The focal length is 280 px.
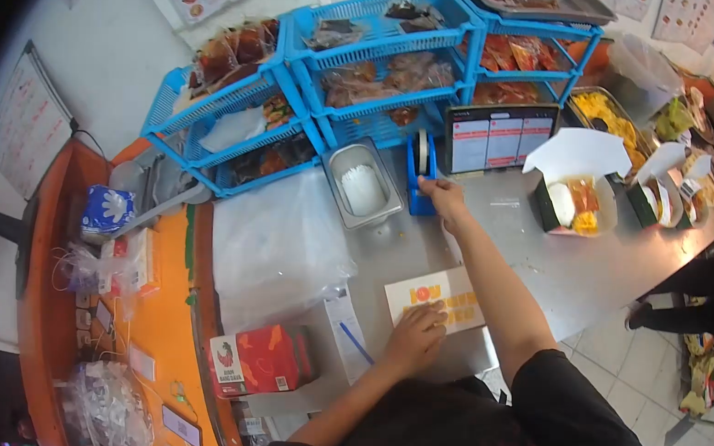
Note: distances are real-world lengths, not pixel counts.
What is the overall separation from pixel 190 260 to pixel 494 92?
0.887 metres

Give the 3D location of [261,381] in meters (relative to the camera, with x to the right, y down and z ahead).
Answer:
(-0.167, 0.255, 0.395)

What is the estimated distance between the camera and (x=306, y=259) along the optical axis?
1.834 feet

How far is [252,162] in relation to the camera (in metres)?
0.683

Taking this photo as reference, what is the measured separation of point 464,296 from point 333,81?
1.587 ft

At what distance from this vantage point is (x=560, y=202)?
0.470 metres

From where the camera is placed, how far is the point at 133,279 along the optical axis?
584 millimetres

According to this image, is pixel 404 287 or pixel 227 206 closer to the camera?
pixel 404 287

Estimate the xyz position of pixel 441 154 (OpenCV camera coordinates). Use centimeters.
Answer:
(17.9, -15.2, 58.1)

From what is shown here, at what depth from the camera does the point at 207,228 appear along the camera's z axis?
697mm

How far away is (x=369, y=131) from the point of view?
2.143 ft

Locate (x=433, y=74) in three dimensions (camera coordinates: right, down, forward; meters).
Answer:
(0.139, -0.295, 0.483)

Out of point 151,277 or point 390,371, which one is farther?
point 151,277

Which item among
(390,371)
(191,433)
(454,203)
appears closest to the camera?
(390,371)

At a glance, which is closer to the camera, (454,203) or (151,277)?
(454,203)

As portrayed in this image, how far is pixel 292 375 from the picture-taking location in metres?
0.393

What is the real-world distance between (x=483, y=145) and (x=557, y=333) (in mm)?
416

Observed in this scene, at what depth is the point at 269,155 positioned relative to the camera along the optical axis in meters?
0.665

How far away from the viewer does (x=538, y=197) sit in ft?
1.714

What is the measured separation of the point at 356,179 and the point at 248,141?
0.244m

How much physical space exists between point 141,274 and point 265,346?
1.600 ft

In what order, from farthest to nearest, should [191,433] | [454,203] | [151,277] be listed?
1. [151,277]
2. [191,433]
3. [454,203]

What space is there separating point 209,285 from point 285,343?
35.3 centimetres
